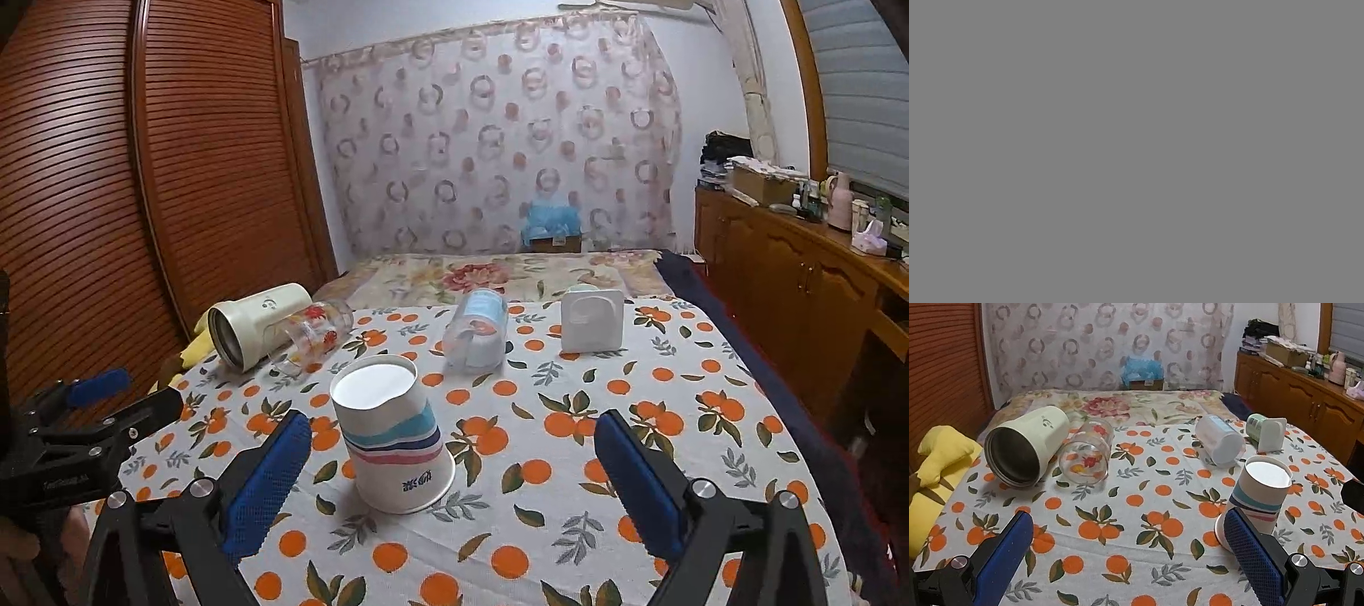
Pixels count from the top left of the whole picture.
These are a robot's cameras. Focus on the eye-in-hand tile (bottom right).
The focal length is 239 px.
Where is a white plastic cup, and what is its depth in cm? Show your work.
Location: (1218, 440)
Edge pixels: (1206, 453), (1230, 425)
Size in the image = sqrt((1230 - 1206)^2 + (453 - 425)^2) = 37 px
Physical size ≈ 5.6 cm
Distance = focal length * physical size / size in the image = 239 * 5.6 / 37 = 36.2 cm
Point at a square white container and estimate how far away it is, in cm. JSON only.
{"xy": [1269, 432], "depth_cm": 37.1}
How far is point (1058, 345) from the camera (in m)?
1.965
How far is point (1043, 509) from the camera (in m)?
0.270
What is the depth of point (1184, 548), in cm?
22.3
